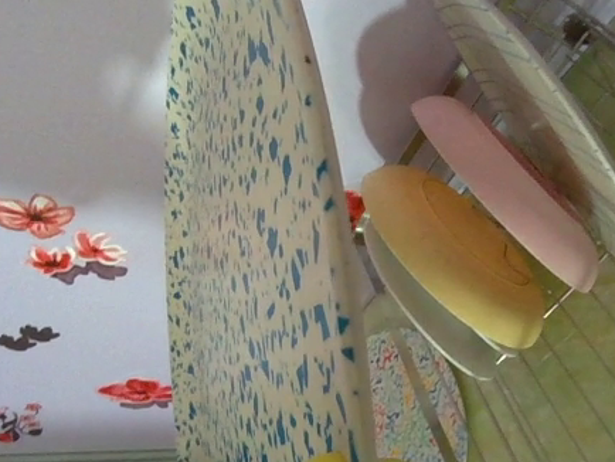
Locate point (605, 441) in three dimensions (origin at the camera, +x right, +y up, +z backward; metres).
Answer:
(0.244, -0.172, -0.419)

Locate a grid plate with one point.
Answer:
(536, 99)

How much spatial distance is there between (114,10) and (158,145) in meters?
0.123

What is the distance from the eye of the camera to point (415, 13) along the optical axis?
0.462 m

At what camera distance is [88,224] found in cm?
56.6

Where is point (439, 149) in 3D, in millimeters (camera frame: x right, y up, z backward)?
(88, 54, -363)

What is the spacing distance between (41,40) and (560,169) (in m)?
0.411

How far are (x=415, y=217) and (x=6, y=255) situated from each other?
1.377ft

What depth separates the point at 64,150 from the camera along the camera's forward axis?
1.640 feet

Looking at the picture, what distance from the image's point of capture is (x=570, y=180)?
437 millimetres

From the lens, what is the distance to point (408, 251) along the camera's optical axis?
1.254 ft

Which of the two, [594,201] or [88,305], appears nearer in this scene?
[594,201]

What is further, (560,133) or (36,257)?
(36,257)

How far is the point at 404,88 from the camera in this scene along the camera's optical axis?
51.3cm

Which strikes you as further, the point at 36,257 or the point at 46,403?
the point at 46,403

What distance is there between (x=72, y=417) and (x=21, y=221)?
1.312 ft

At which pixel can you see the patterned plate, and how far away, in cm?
(396, 408), 63.7 cm

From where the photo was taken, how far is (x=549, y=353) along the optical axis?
48.3cm

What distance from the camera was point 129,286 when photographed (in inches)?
25.34
